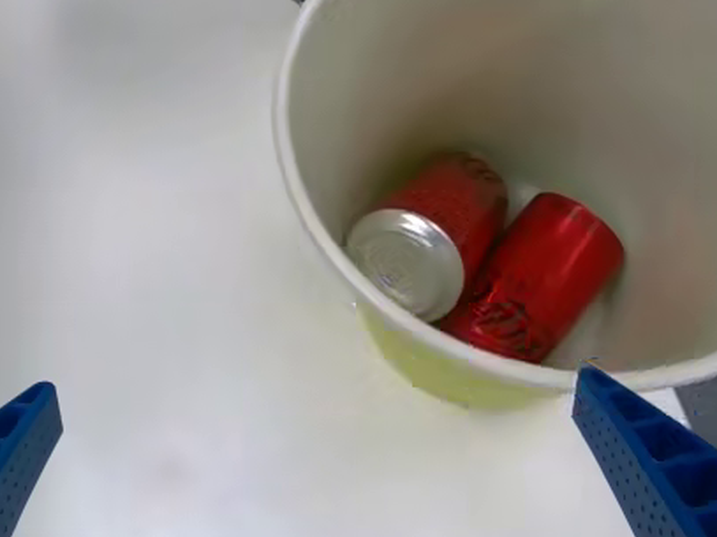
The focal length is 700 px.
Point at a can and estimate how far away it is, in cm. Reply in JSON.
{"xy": [552, 263], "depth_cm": 37.9}
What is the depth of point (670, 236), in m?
0.354
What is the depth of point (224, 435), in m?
0.445
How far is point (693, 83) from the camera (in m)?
0.313
